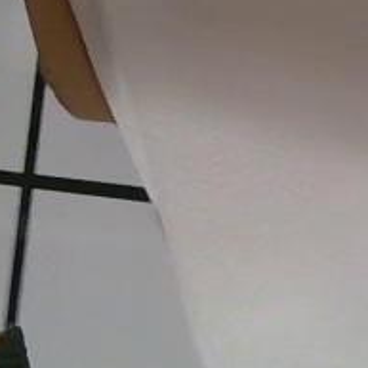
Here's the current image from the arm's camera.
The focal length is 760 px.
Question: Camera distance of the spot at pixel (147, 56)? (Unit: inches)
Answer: Around 6.3 inches.

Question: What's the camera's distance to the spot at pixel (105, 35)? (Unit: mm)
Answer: Somewhere near 162 millimetres.

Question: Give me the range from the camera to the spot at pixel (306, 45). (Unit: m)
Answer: It's roughly 0.148 metres from the lens.

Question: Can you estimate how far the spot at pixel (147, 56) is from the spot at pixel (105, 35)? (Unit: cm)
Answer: About 1.1 centimetres, straight-line.

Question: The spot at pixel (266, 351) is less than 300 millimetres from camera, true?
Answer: yep

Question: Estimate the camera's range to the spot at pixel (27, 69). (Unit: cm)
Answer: Roughly 21.8 centimetres.

